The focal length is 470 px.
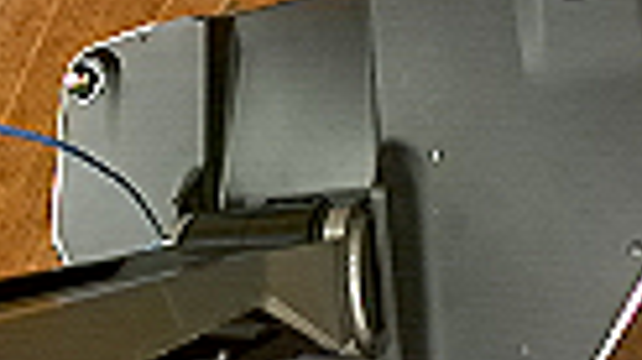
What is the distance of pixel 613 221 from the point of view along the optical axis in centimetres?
36.2

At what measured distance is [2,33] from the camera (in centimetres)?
97.2

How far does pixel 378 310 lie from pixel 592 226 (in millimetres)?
174

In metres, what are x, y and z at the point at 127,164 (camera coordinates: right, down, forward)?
(-0.232, -0.019, 0.558)

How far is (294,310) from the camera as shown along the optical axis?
278 mm

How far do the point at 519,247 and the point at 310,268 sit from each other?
18.4cm

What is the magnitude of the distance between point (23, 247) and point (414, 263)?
94.2 centimetres

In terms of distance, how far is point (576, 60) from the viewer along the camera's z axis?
374mm

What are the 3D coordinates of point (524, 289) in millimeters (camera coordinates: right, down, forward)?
(158, 86, 375)

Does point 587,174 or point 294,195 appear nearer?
point 587,174

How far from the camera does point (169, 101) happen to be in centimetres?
54.5

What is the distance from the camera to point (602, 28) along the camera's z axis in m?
0.370

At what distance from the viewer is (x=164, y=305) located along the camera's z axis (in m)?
0.185

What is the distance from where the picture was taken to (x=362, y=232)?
0.368 meters

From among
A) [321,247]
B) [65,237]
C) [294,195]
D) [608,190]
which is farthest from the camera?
[65,237]

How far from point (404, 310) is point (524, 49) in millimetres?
233

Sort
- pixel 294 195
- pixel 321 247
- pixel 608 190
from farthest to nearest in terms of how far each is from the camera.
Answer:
pixel 294 195 > pixel 608 190 > pixel 321 247

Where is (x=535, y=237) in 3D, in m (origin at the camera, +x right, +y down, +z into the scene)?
(0.167, 0.045, 0.377)

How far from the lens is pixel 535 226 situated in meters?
0.378

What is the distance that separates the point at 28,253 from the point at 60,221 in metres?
0.534

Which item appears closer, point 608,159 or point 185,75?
point 608,159

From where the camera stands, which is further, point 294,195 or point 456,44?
point 294,195

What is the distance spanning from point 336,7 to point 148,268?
348 millimetres
